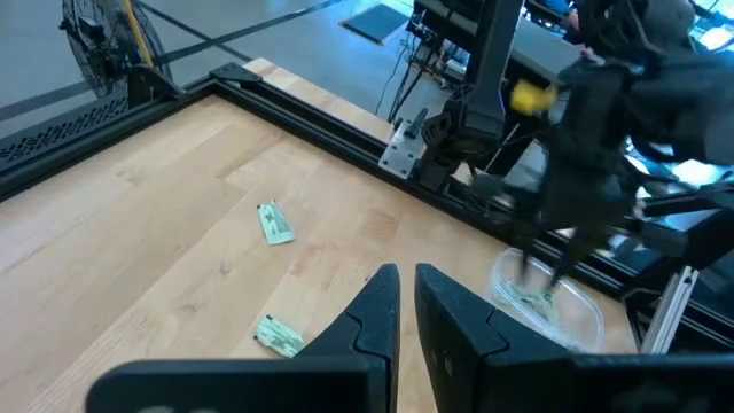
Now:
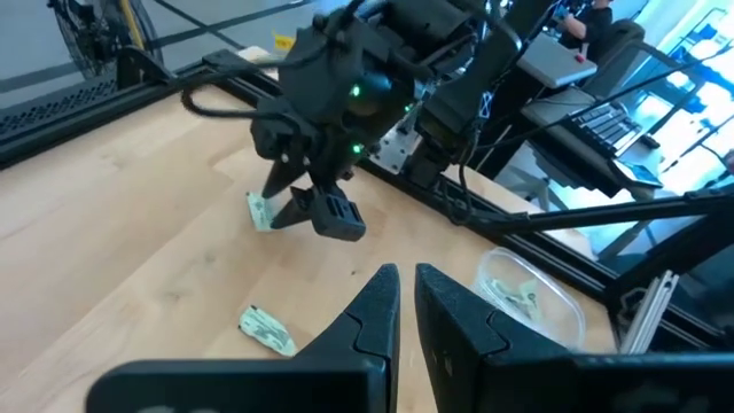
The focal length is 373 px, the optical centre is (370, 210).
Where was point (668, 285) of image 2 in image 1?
[687, 280]
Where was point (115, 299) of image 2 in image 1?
[134, 314]
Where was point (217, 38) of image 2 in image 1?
[223, 51]
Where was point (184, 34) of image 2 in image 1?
[190, 49]
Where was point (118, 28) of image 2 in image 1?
[127, 46]
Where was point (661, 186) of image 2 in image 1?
[675, 179]
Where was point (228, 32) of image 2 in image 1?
[234, 45]
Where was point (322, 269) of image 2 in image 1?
[336, 276]
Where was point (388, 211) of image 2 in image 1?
[398, 217]
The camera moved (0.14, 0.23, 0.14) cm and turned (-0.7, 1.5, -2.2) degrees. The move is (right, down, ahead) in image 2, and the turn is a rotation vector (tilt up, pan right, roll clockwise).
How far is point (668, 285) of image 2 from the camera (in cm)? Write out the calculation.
Same point in image 1: (687, 280)
Lens distortion: small
Without the rotation = (687, 280) rotated by (0.7, -1.5, 2.2) degrees = (667, 285)
Shift in x = 667 − 668 = -1 px, too small to triangulate
Depth by eye ≈ 51.5 cm
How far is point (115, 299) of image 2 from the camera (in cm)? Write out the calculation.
Same point in image 1: (134, 314)
Lens distortion: small
Without the rotation = (134, 314) rotated by (0.7, -1.5, 2.2) degrees = (117, 301)
Shift in x = 117 − 115 = 2 px, too small to triangulate
Depth by eye ≈ 30.1 cm
